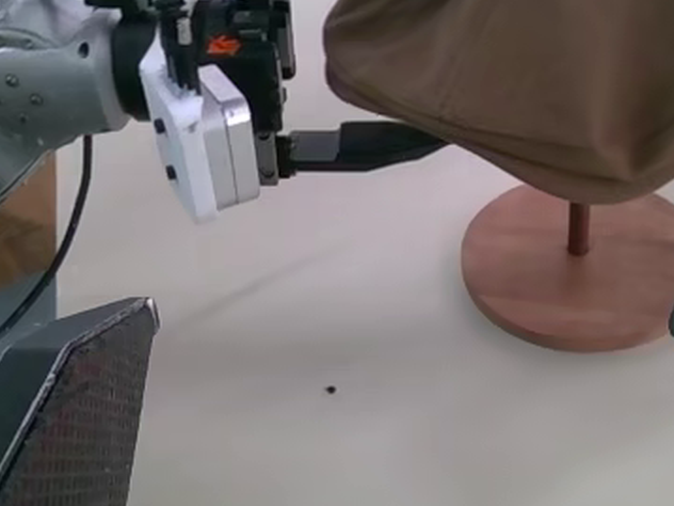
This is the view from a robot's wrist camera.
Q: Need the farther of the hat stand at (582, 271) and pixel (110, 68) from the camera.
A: Probably the hat stand at (582, 271).
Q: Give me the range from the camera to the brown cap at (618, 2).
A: It's 291 millimetres away.
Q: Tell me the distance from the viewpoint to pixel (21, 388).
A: That's 70 millimetres.
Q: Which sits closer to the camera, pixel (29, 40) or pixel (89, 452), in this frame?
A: Pixel (89, 452), I think.
